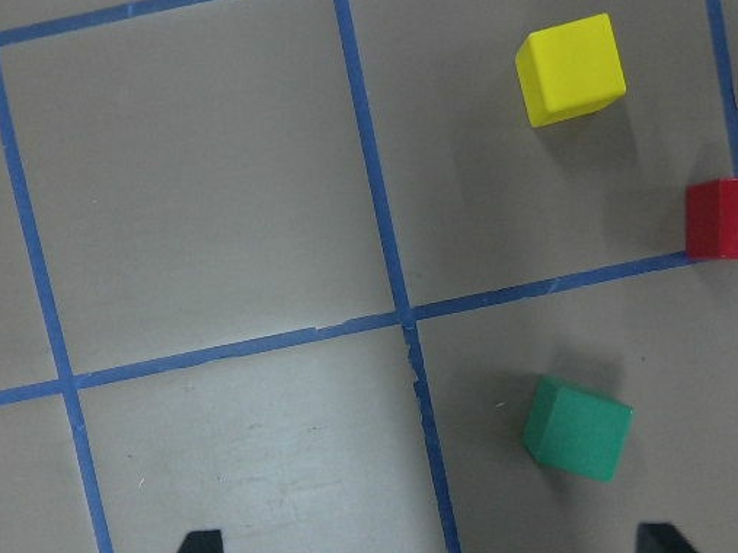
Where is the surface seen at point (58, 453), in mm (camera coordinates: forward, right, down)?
(466, -215, 123)

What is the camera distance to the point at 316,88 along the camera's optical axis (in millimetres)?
458

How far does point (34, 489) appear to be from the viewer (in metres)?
0.47

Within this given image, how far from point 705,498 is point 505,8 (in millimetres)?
362

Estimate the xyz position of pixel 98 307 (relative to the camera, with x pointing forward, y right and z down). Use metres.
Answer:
(0.463, -0.185, 0.022)

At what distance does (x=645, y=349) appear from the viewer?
46.0 cm

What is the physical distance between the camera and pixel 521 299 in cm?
46.0

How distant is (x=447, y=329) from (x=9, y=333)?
301 mm

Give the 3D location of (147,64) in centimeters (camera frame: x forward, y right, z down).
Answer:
(45.8, -14.8, -14.2)

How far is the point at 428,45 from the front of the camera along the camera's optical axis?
0.46 metres

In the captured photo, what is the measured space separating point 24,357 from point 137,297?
0.09 meters

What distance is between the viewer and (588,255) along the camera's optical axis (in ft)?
1.51

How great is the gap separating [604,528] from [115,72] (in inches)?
18.04

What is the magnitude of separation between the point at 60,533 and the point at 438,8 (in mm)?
445

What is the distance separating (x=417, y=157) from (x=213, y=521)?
0.946ft

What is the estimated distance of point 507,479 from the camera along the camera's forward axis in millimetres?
464

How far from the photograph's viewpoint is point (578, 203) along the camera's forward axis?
0.46 meters

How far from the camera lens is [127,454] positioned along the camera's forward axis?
466 millimetres
